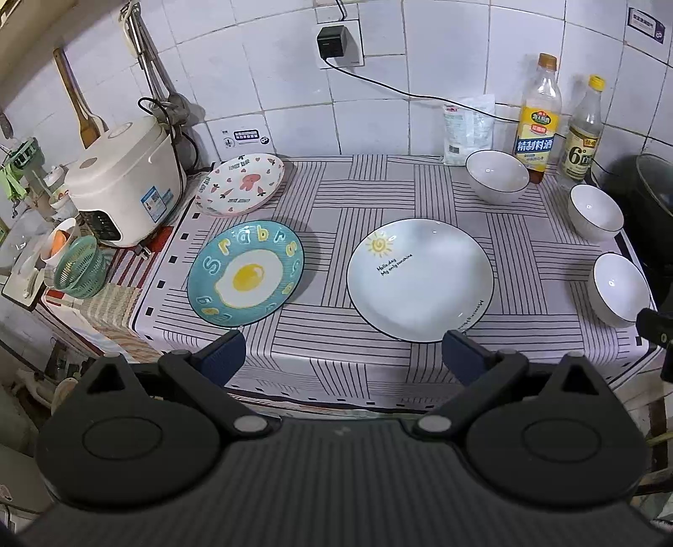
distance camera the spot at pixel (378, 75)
Looks like 503 millimetres.
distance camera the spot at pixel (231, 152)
Looks like 687 millimetres.
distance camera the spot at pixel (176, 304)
Looks like 472 millimetres.
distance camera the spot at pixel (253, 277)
Looks like 477 millimetres.
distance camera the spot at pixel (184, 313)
Looks like 459 millimetres.
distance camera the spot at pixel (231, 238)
Looks like 517 millimetres.
